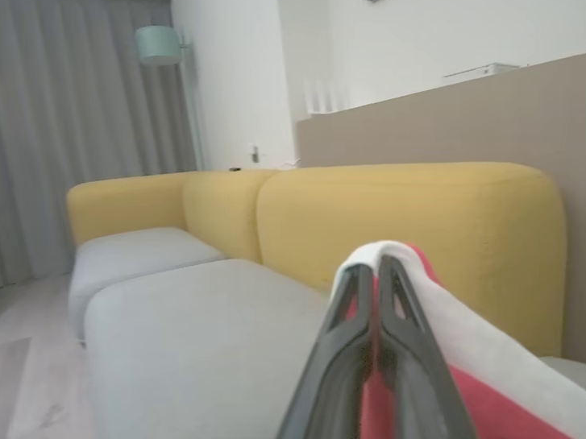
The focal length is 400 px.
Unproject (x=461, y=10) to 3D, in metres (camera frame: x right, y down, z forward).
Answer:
(0.565, -0.713, 1.273)

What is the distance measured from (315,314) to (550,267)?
53.2cm

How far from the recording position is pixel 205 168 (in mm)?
3425

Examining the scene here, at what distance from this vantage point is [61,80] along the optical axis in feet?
10.513

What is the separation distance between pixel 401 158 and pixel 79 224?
206.0 cm

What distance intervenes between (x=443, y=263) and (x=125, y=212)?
90.09 inches

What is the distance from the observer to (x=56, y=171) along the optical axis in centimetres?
321.6

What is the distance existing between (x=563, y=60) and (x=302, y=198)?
80.1 centimetres

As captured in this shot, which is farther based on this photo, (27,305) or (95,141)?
(95,141)

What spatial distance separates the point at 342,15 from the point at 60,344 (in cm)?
194.2

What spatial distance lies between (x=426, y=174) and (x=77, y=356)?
1599mm

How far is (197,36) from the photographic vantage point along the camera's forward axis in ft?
9.756

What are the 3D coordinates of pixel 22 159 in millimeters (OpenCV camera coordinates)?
(-1863, -417, 3126)

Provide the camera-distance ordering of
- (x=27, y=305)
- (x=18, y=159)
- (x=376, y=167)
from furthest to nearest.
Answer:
(x=18, y=159), (x=27, y=305), (x=376, y=167)

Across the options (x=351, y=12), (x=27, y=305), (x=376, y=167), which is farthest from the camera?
(x=27, y=305)

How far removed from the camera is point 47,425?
1.274 meters

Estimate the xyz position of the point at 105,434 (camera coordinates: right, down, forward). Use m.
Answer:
(-0.290, 0.338, 0.658)

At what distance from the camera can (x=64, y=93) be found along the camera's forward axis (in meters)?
3.215

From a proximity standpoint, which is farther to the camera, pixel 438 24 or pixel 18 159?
pixel 18 159

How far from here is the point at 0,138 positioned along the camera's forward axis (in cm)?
306.9

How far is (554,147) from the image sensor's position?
797 mm

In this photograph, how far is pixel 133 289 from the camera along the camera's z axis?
4.280 ft

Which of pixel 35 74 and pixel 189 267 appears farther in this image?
pixel 35 74
